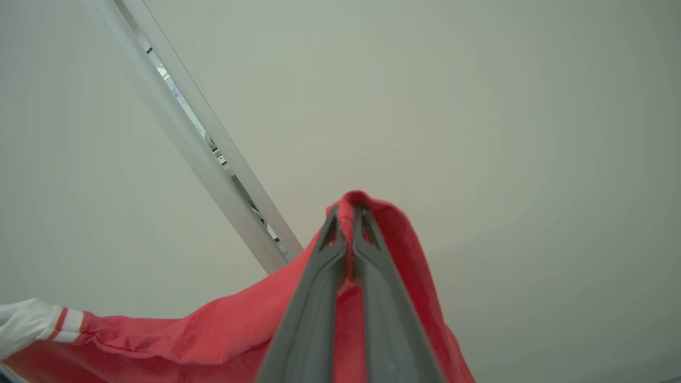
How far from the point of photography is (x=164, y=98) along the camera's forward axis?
42.4cm

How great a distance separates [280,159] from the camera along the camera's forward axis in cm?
38.8

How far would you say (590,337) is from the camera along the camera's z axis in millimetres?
383

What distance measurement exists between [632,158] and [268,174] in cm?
48.2

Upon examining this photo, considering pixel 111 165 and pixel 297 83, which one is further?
pixel 111 165

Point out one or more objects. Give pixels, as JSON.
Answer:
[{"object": "white striped cuff", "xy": [48, 325]}, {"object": "garment", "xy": [212, 330]}]

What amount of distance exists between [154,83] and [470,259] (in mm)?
565

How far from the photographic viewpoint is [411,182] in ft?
1.19

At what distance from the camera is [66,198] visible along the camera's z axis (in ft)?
1.56

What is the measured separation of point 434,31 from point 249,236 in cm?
39.2

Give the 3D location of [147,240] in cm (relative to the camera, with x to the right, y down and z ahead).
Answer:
(-34.5, 9.0, 46.3)

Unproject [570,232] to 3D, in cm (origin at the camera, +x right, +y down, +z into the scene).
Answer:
(31.1, 5.7, 34.8)

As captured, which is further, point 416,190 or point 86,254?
point 86,254

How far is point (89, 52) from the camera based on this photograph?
407 mm

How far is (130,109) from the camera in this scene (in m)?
0.41

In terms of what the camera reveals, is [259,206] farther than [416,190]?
Yes

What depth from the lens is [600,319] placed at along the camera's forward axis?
373mm

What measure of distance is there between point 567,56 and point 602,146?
0.396ft
